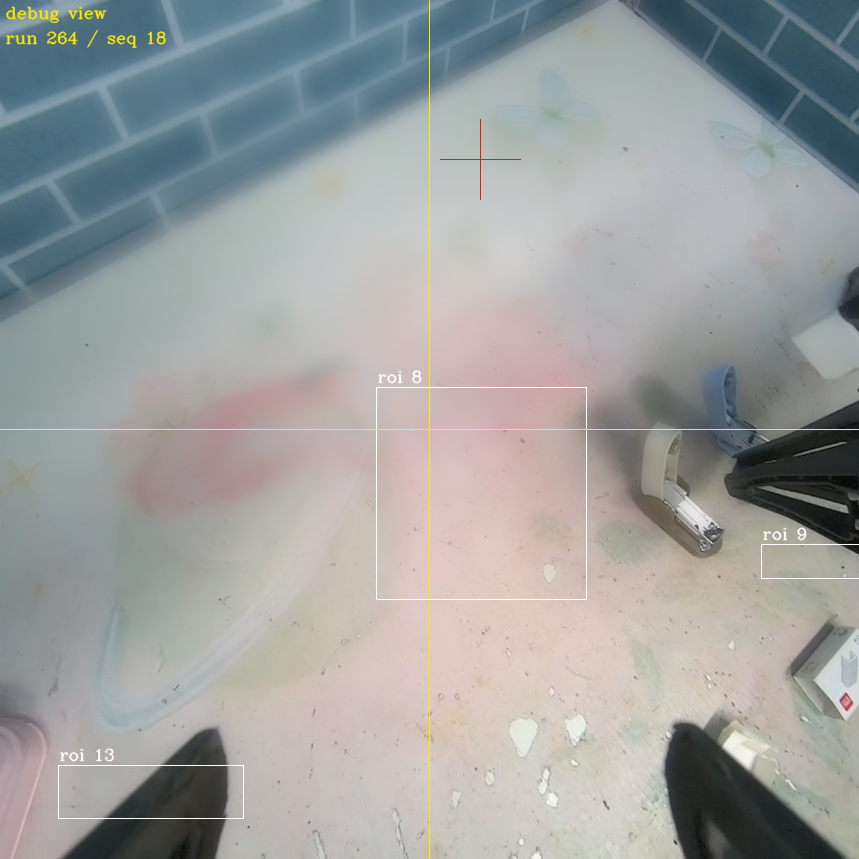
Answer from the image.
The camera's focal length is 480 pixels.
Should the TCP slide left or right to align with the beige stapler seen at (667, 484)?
Right

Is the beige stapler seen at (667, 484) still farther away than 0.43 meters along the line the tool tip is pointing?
No

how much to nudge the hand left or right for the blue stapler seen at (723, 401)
Right 0.215 meters

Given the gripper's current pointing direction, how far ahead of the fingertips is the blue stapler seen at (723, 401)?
0.279 meters

